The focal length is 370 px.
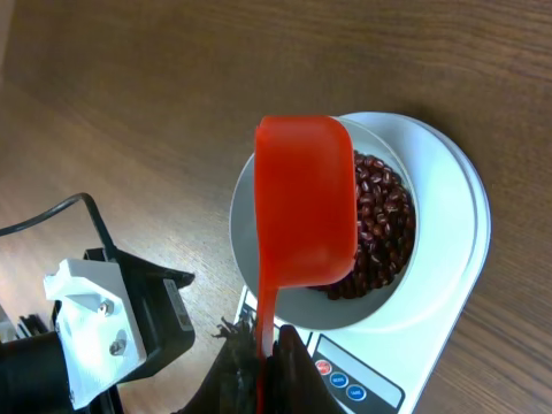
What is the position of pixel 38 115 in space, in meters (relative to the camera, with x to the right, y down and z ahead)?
(-0.404, -0.155, 0.624)

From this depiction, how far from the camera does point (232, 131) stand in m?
0.364

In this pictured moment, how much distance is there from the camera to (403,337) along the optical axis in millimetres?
238

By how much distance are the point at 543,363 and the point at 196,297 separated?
0.290m

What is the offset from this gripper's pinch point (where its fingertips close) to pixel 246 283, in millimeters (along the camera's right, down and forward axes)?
(-17, 13, 138)

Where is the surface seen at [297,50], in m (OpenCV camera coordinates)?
(0.019, -0.137, 0.325)

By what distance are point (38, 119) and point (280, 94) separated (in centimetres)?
50.2

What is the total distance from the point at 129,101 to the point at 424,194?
1.285 ft

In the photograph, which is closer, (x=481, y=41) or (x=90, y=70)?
(x=481, y=41)

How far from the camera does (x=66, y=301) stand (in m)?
0.185

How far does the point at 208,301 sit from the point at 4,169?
583 mm

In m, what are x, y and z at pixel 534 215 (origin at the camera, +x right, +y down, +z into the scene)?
(0.153, 0.005, 0.221)

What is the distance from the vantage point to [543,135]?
22.0 cm

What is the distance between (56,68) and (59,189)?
0.199m

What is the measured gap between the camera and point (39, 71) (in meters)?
0.630

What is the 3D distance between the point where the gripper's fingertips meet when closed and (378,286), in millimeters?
147

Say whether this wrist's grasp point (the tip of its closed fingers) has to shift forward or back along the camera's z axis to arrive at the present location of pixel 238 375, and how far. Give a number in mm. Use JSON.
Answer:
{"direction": "back", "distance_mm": 25}

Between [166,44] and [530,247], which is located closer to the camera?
[530,247]

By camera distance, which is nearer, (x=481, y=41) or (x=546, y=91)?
(x=546, y=91)

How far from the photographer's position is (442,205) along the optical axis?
0.699 ft

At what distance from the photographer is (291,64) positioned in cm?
32.8

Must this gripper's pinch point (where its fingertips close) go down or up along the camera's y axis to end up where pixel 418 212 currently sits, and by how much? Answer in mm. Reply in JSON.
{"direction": "up", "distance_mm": 32}

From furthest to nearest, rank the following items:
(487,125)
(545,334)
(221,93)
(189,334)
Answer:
(221,93) → (487,125) → (545,334) → (189,334)

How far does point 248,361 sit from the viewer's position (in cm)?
7.7

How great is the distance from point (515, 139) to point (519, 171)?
20 mm

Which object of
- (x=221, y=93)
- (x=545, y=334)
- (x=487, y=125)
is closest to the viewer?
(x=545, y=334)

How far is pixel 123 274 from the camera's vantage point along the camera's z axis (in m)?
0.184
